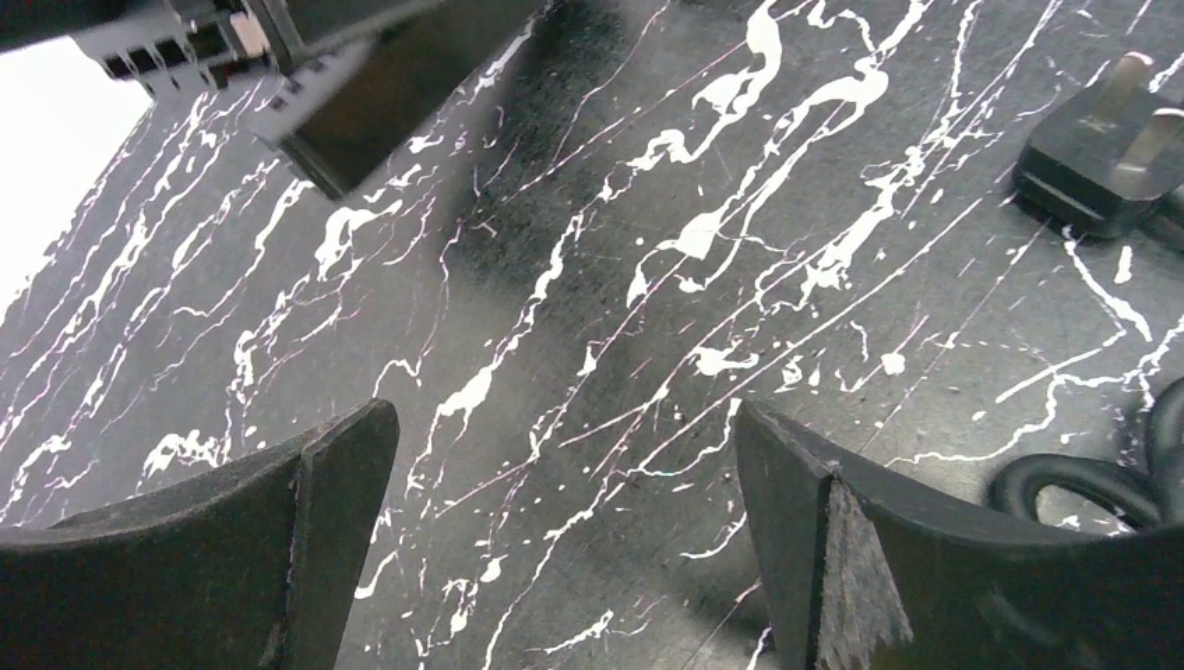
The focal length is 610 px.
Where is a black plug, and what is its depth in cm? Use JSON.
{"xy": [1099, 168], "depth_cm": 15.6}
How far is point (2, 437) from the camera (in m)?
0.39
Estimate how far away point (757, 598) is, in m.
0.18
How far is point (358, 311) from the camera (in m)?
0.29
